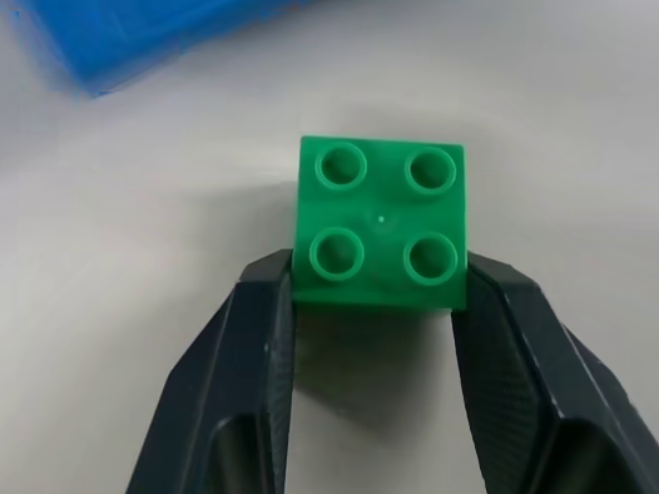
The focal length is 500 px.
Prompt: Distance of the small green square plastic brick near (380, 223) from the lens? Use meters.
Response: 0.088 m

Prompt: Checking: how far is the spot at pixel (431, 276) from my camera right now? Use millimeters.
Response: 88 mm

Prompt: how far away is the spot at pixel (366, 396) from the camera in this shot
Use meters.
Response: 0.093 m

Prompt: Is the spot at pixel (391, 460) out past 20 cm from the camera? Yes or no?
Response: no

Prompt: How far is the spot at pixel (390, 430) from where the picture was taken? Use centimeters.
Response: 9.2 cm

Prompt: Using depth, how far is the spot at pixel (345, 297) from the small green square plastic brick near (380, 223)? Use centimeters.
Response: 1.5 cm

